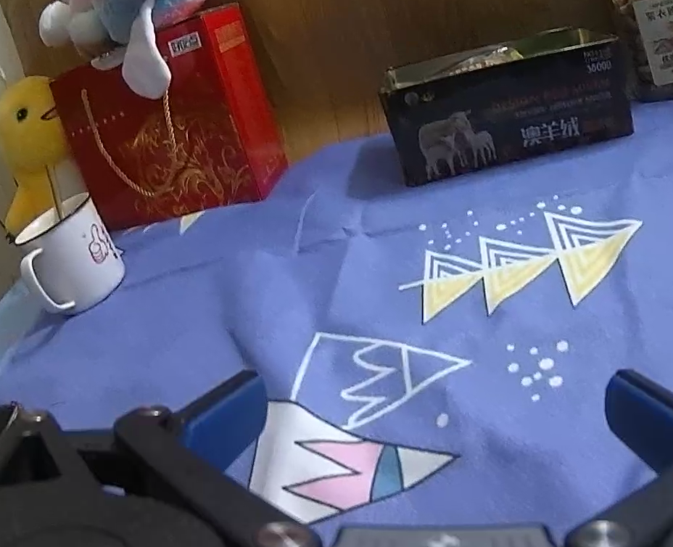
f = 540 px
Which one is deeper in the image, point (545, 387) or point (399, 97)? Point (399, 97)
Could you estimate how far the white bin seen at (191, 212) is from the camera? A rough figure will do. White bin not found
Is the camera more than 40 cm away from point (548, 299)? No
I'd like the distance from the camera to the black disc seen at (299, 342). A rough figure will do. Not in frame
